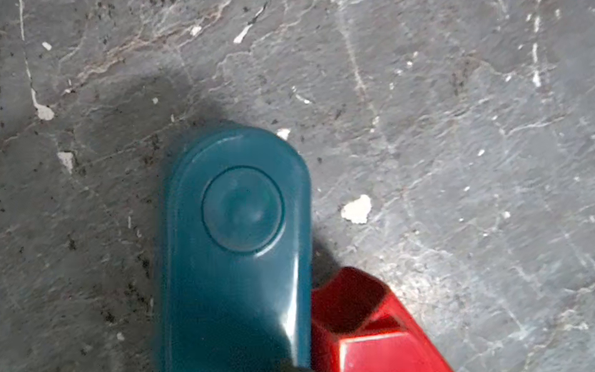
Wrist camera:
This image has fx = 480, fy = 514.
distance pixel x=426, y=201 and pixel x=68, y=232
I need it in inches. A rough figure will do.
4 inches.
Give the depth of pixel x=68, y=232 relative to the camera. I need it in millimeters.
110 millimeters.
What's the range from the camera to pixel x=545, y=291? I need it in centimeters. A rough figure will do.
16 centimeters.
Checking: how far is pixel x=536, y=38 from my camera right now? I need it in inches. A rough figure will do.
6 inches.
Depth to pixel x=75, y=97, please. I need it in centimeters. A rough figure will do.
11 centimeters.
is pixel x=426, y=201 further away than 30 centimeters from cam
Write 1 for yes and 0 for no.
0
